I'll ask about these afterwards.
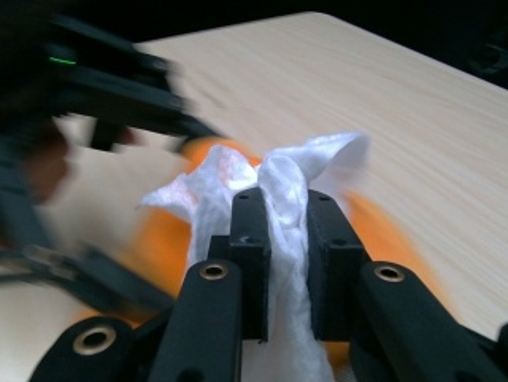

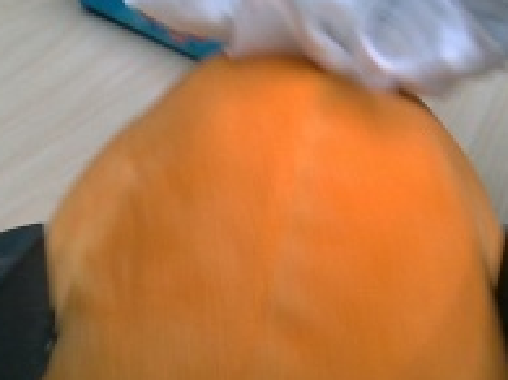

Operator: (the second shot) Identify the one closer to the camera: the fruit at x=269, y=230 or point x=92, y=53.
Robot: fruit at x=269, y=230
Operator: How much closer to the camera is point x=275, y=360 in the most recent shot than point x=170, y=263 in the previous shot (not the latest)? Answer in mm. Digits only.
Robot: 23
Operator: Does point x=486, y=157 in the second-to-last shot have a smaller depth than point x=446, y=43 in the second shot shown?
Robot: nope
